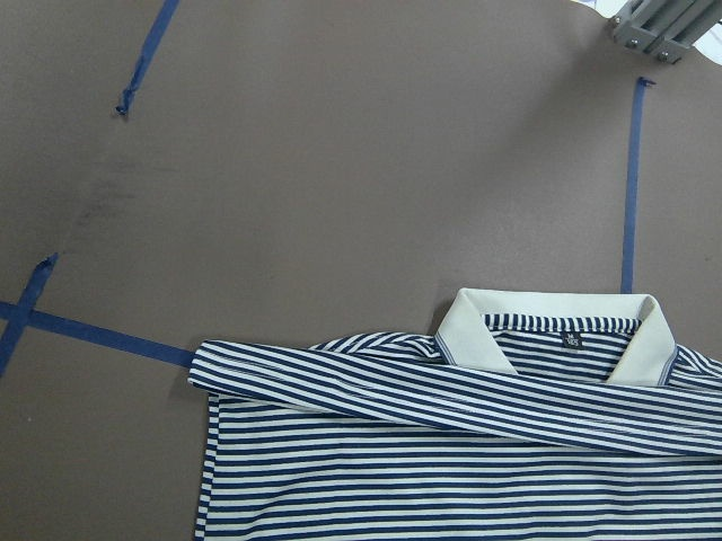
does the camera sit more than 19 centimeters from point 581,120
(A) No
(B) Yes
B
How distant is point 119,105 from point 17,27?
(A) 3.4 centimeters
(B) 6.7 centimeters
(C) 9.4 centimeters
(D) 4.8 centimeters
C
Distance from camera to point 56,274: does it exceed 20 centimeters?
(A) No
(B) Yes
B
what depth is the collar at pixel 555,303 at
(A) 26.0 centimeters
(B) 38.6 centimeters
B
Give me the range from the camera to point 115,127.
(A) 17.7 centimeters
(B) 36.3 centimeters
B
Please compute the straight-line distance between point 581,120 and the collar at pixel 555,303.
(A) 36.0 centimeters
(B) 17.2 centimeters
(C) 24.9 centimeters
B
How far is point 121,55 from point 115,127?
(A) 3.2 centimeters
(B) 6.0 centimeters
B
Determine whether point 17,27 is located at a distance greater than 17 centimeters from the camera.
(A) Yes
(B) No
A
